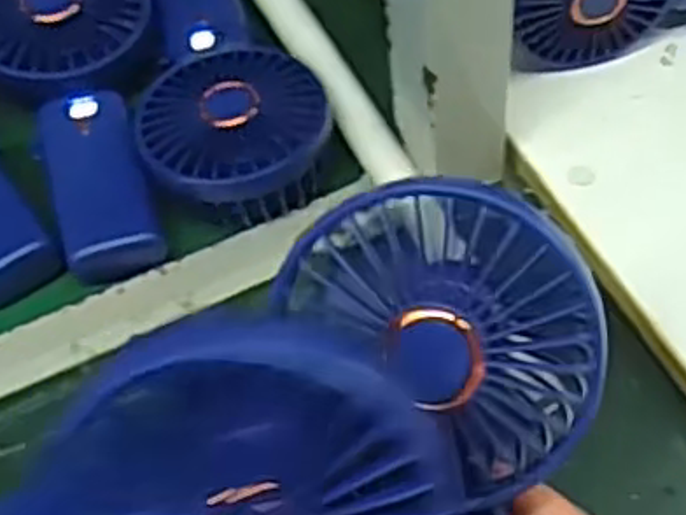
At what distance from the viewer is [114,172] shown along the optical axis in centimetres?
50.6

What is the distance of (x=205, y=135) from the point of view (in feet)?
1.626

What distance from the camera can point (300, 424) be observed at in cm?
24.3

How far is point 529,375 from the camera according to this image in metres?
0.260

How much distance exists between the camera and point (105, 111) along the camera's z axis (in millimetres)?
527

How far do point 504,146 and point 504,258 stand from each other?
23.6cm

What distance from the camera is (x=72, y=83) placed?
531 millimetres

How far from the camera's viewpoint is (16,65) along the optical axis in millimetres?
529

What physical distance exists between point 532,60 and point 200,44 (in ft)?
0.546

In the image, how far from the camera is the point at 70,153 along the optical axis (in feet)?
1.686

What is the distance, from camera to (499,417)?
26.2cm

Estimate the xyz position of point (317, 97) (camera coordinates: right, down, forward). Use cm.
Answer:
(-0.8, -7.5, 50.2)

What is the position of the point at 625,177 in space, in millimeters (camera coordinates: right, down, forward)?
(136, -38, 478)

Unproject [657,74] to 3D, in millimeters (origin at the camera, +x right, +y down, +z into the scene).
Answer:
(162, -94, 510)
